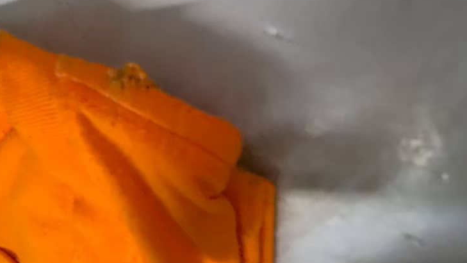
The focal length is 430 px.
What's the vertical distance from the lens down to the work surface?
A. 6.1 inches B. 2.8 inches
B. 2.8 inches

